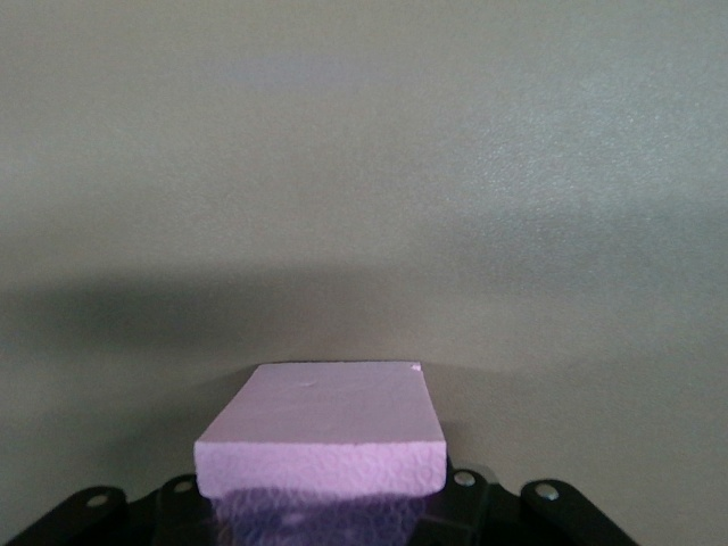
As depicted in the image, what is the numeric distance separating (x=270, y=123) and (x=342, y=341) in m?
0.085

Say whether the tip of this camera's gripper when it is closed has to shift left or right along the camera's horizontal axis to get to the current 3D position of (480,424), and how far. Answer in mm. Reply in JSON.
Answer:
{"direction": "right", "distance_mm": 54}

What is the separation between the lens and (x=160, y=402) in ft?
0.565

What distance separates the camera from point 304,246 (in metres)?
0.163

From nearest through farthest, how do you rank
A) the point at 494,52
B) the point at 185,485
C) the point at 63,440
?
the point at 185,485 < the point at 494,52 < the point at 63,440

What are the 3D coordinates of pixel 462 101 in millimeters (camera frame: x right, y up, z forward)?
(34, 61, 155)

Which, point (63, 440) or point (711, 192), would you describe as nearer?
point (711, 192)

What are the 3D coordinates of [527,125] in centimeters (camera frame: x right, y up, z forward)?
(5.7, 5.3, 15.5)

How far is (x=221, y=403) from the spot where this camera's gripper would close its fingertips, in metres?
0.047

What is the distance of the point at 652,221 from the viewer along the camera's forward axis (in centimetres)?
15.5

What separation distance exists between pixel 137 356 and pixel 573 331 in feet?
0.546

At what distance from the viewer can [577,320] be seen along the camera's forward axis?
160 millimetres

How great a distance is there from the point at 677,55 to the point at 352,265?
134mm

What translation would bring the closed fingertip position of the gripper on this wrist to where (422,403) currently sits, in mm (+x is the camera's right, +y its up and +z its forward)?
(27, 23, -37)

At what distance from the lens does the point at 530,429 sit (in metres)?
0.165

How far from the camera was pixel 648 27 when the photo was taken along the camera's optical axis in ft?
0.491

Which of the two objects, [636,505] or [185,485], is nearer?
[185,485]

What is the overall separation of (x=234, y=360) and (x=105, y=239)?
0.068 m

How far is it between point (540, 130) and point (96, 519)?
17.1 cm

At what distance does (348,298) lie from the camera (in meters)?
0.164

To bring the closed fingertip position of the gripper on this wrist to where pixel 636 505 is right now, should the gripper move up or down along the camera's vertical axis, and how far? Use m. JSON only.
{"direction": "down", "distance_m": 0.028}

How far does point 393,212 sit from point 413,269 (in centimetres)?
2.2

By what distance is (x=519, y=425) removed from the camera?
0.165m

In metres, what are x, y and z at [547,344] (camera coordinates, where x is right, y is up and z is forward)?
(0.067, -0.026, 0.162)

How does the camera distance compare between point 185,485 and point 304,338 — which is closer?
point 185,485

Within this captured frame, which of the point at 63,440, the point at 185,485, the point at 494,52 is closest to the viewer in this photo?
the point at 185,485

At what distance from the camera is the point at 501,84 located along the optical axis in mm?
154
